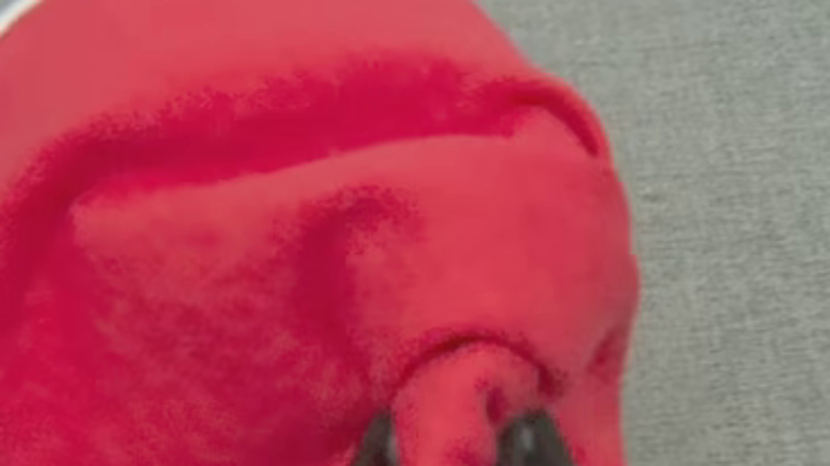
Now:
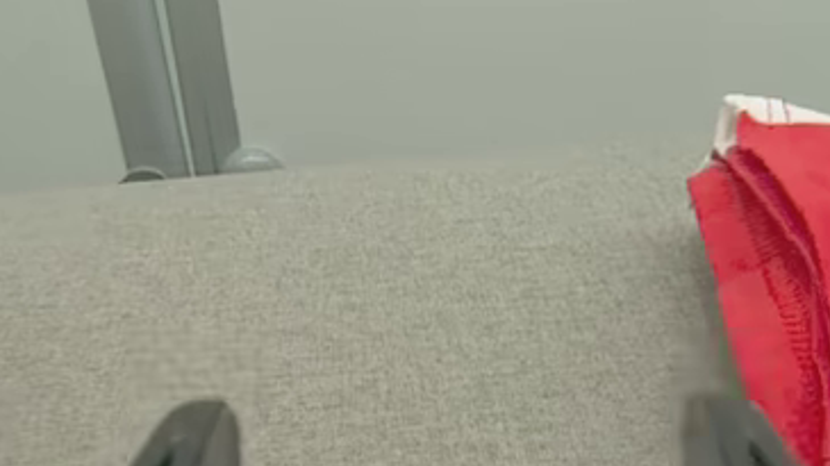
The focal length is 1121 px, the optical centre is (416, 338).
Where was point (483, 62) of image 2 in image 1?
out of view
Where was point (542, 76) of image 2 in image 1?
out of view
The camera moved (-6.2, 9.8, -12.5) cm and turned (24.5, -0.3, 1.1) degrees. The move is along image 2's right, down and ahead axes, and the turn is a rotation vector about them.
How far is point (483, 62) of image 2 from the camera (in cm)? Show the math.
Same point in image 1: out of view, so can't triangulate
Depth ≈ 68.8 cm
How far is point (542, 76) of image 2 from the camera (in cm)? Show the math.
Same point in image 1: out of view, so can't triangulate
Depth ≈ 69.5 cm
